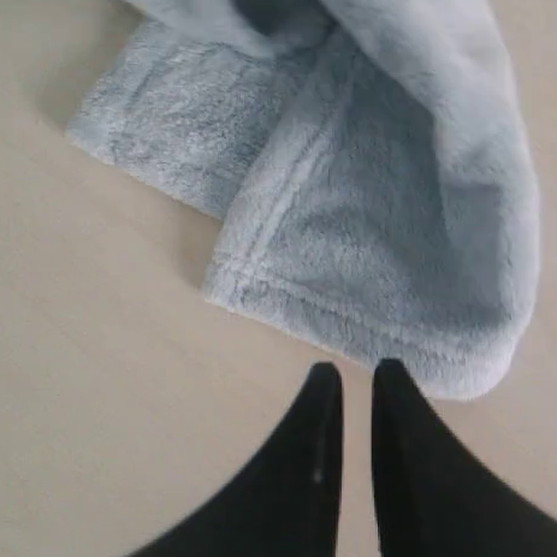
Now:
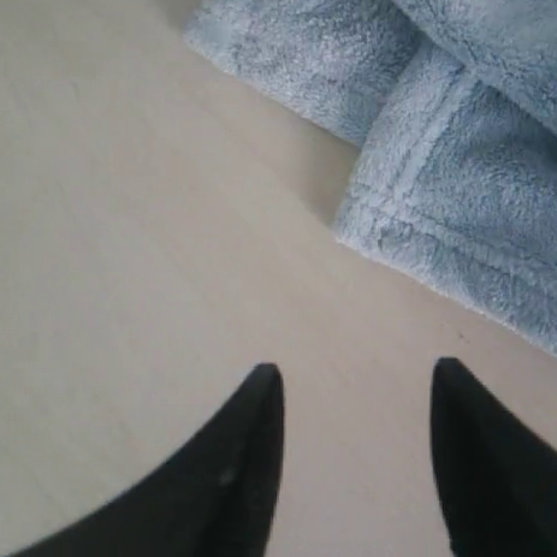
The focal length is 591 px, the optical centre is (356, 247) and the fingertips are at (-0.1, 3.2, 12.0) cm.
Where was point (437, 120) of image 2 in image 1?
[282, 199]
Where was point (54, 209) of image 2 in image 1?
out of view
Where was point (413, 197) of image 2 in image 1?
[267, 261]
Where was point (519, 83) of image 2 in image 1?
[345, 167]
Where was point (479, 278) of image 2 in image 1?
[321, 321]
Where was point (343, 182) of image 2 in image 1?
[209, 251]
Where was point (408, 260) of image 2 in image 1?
[265, 312]
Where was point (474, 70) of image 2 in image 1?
[310, 159]
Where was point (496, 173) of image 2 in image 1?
[328, 239]
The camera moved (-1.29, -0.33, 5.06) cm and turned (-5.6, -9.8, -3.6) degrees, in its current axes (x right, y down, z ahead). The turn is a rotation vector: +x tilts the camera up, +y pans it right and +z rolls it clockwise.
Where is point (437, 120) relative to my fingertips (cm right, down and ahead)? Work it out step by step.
Match in image 1: (282, 199)
Lens distortion: small
Corrected for the turn = (282, 199) rotated by (5.6, 9.8, 3.6) degrees = (388, 139)
Shift in x = 388 - 437 = -49 px
Pixels from centre = 388 - 356 = 32 px
Depth = (focal length × move right - pixels from centre × move ahead) / shift = (591 × (-1.29) - 32 × 5.06) / (-49) = (-762.39 - 161.92) / (-49) = -924.31 / (-49) = 18.9 cm
Right of the camera = (x - centre x) × depth / focal length = (437 - 356) × 18.9 / 591 = 2.6 cm
Down from the camera = (y - centre y) × depth / focal length = (120 - 247) × 18.9 / 591 = -4.1 cm
From the fingertips = (right, down, depth) - fingertips = (2.6, -4.1, 18.9) - (-0.1, 3.2, 12.0) = (2.7, -7.3, 6.9) cm
Between the fingers? no
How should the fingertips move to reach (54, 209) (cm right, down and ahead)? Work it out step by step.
Match in image 1: out of view, so can't triangulate
Depth by eye ≈ 23.9 cm
Right of the camera = (x - centre x) × depth / focal length = (54 - 356) × 23.9 / 591 = -12.2 cm
Down from the camera = (y - centre y) × depth / focal length = (209 - 247) × 23.9 / 591 = -1.5 cm
From the fingertips = (right, down, depth) - fingertips = (-12.2, -1.5, 23.9) - (-0.1, 3.2, 12.0) = (-12.1, -4.7, 11.9) cm
Between the fingers? no
